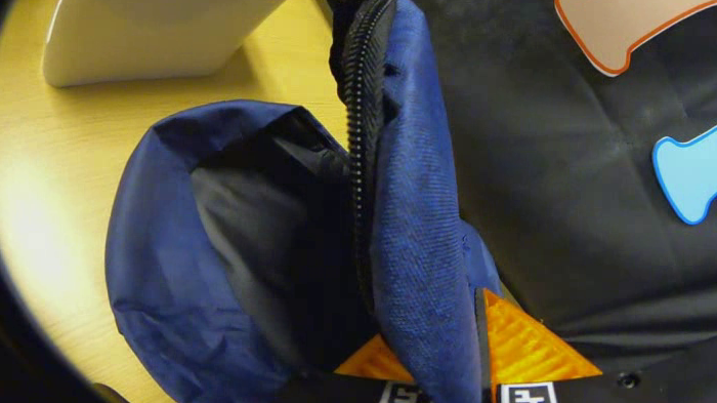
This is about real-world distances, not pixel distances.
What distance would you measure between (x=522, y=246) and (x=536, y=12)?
16.47 inches

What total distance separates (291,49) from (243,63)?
10.9 centimetres

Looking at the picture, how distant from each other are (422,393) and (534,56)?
44.8 cm

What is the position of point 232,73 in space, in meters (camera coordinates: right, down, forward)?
(-0.164, -0.158, 0.348)

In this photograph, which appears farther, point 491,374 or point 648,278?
point 648,278

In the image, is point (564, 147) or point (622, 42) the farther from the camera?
point (564, 147)

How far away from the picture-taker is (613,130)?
1.088ft

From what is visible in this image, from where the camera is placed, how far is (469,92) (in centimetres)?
42.9

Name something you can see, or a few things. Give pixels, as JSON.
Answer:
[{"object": "zip", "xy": [364, 81]}, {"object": "yellow wooden table", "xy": [56, 163]}]

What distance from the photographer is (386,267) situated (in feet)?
0.24

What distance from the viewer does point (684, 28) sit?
0.20 meters

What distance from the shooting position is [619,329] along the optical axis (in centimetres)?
45.2

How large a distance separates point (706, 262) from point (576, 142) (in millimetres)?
361

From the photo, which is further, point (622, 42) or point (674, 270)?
point (674, 270)

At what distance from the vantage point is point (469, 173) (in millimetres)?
488

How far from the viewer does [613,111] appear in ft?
1.05

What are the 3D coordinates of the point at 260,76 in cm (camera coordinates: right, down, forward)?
(-13.8, -17.0, 38.5)

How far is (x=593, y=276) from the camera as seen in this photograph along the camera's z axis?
439 millimetres
